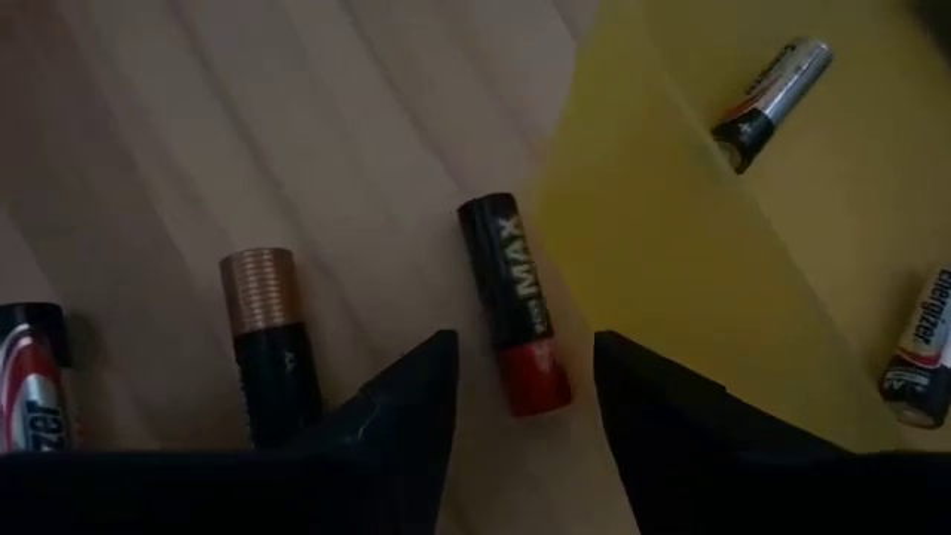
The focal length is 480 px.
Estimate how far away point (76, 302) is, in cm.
9.6
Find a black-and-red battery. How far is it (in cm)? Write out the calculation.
Position in the image: (513, 303)
Edge pixels: (481, 196), (544, 411)
Span in pixels = √((544 − 481)² + (411 − 196)²) = 224 px
Physical span ≈ 4.9 cm
Distance from the camera = focal length × physical span / span in pixels = 480 × 4.9 / 224 = 10.5 cm
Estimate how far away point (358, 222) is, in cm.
11.2
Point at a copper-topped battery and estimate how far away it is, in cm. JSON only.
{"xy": [269, 335], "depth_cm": 9.4}
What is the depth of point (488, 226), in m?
0.107
